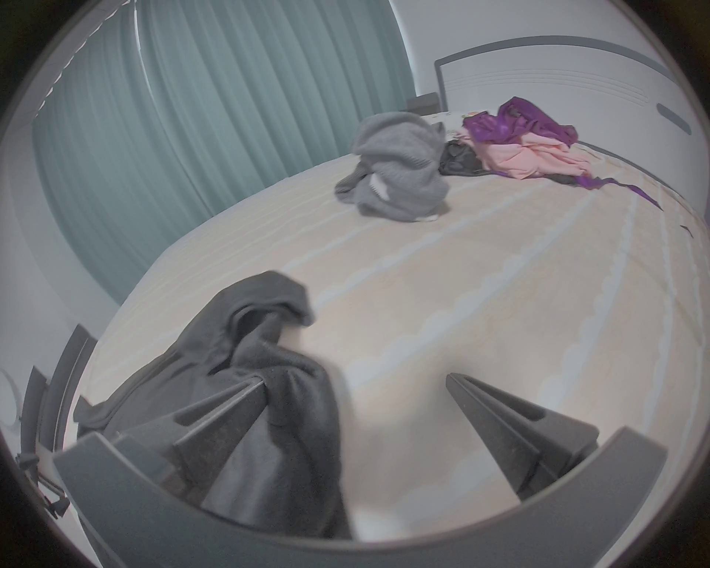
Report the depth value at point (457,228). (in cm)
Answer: 17.9 centimeters
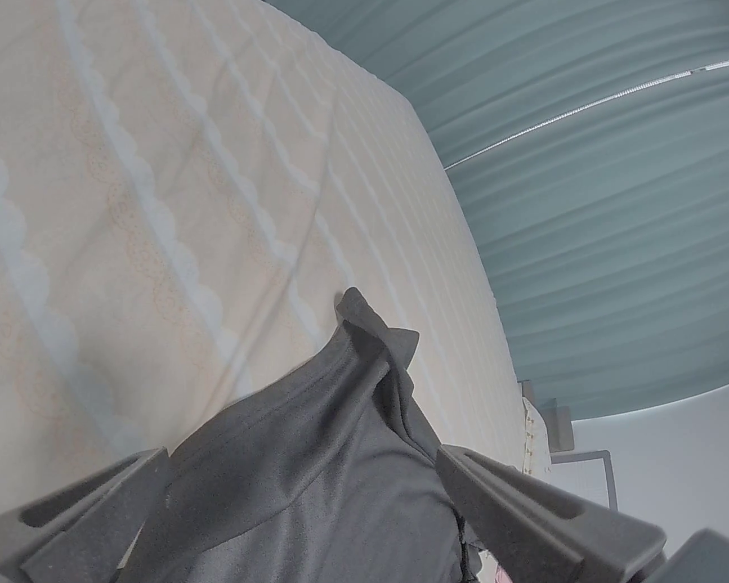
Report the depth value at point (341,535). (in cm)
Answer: 17.7 centimeters
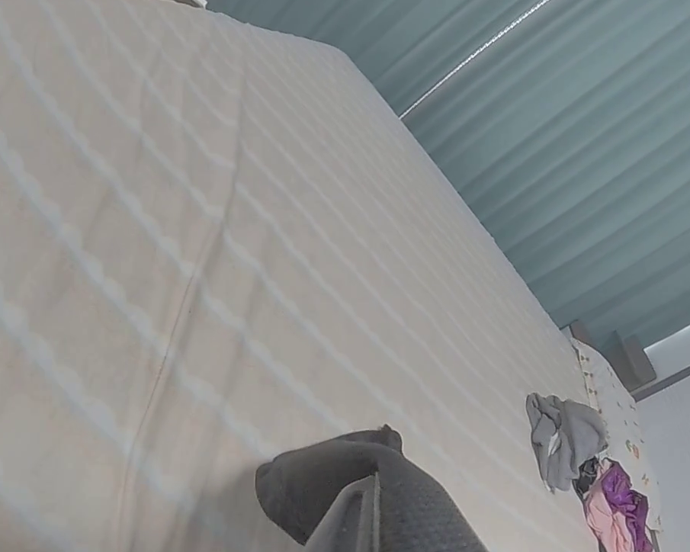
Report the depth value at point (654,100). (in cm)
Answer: 123.5 centimeters
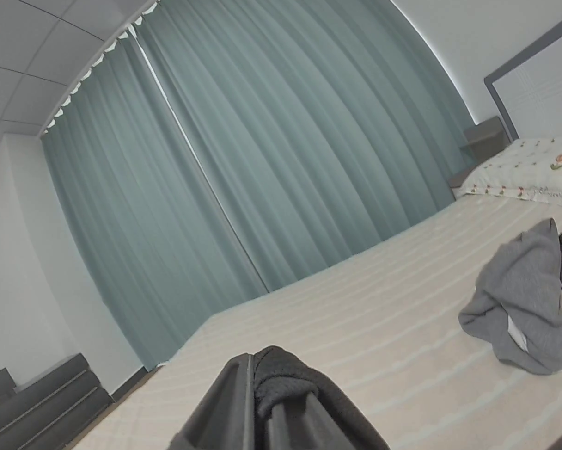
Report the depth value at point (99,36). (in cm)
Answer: 141.4 centimeters
